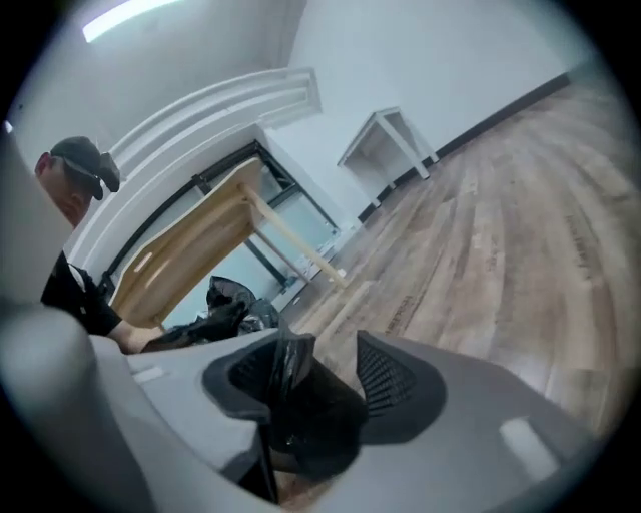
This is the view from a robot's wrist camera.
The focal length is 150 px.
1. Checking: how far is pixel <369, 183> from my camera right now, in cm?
191.0 centimeters
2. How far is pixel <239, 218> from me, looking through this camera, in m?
0.964 meters
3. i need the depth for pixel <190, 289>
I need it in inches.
37.6 inches
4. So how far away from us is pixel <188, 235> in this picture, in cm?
56.1 centimeters
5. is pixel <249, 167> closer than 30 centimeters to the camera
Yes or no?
no
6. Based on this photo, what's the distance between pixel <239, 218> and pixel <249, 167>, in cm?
44.9 centimeters
